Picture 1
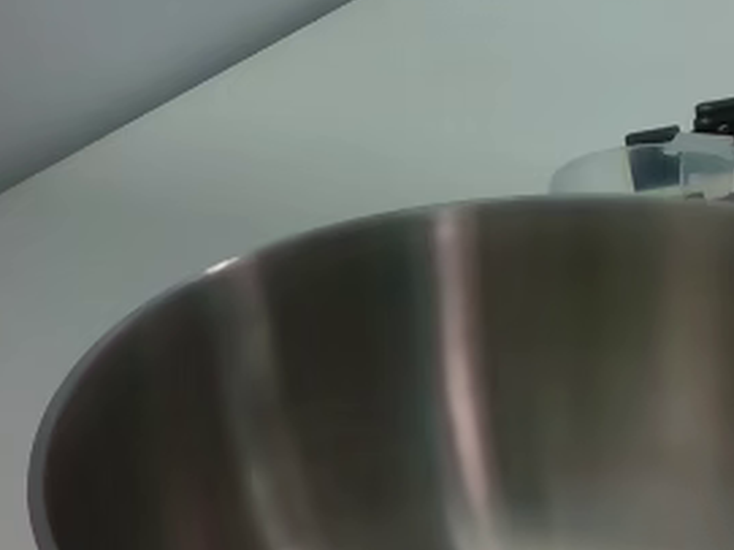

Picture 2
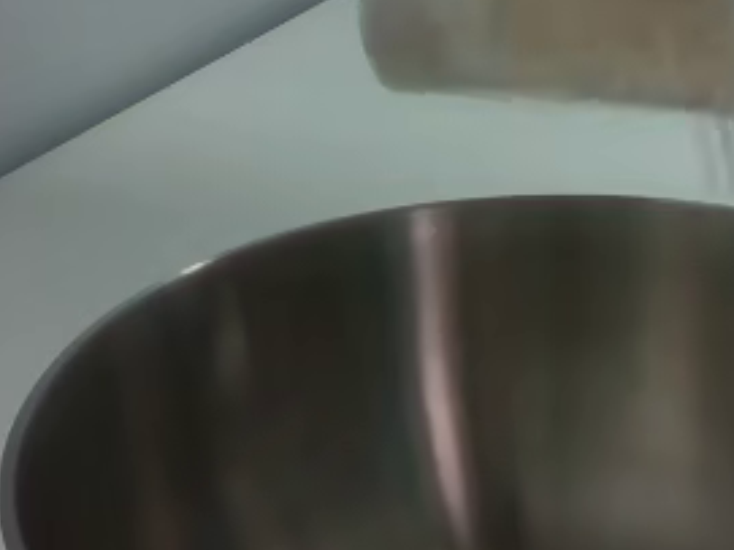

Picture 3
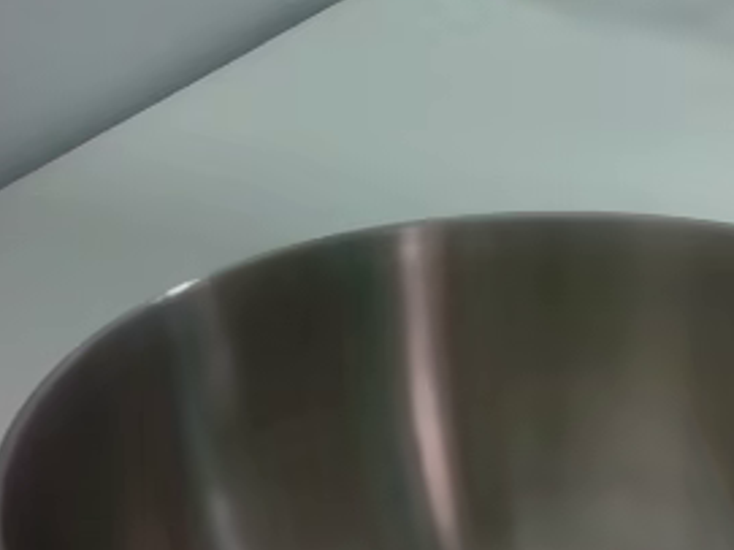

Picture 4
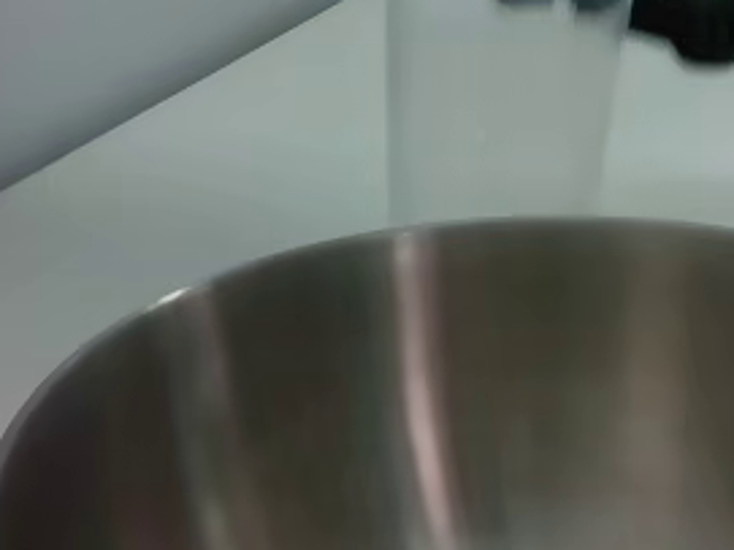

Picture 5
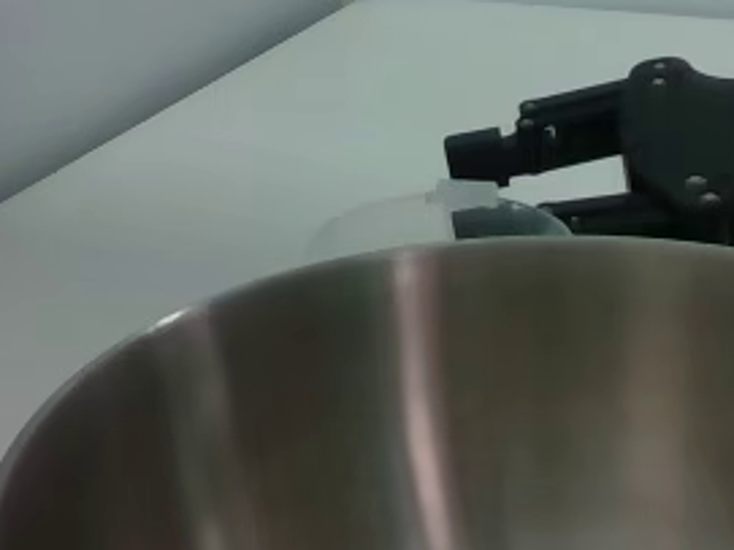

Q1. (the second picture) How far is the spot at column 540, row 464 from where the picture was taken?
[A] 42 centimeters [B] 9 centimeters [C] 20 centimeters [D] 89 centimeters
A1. [A]

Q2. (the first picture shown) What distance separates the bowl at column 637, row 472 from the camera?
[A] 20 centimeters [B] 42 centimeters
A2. [B]

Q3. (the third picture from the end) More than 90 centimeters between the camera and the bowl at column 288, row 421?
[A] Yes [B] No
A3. [B]

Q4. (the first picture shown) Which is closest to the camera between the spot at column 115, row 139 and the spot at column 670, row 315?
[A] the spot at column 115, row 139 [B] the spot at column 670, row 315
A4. [B]

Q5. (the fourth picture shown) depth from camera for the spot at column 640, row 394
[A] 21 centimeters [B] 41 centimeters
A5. [B]

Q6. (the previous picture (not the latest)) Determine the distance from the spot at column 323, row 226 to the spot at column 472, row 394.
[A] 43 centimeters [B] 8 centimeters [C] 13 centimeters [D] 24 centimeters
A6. [D]

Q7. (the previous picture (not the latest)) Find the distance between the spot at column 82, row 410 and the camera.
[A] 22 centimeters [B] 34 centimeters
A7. [B]

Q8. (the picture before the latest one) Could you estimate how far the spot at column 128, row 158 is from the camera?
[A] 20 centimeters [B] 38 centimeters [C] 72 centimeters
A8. [C]

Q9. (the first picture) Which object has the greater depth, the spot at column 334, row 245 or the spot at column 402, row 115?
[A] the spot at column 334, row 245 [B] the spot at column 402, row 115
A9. [B]

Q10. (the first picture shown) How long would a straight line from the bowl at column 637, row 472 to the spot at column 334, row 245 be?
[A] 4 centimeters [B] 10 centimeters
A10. [B]

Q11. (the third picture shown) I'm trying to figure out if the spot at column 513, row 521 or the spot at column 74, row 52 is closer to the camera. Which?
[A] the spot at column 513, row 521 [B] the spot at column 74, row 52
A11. [A]

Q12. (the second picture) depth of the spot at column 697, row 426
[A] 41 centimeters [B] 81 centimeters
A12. [A]

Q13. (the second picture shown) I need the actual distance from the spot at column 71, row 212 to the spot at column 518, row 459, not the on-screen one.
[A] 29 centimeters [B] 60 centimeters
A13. [A]

